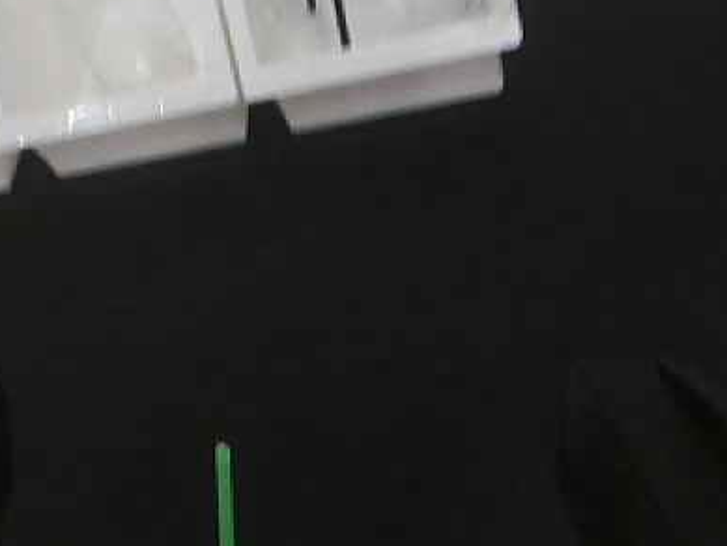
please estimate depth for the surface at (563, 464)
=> The camera is 11.4 cm from the surface at (563, 464).
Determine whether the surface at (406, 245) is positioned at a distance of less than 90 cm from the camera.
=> yes
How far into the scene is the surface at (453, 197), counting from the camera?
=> Maybe 49.5 cm.
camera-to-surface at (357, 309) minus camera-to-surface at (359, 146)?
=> My estimate is -7.2 cm.
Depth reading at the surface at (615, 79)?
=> Roughly 52.6 cm from the viewpoint.
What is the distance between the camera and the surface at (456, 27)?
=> Its depth is about 48.2 cm.
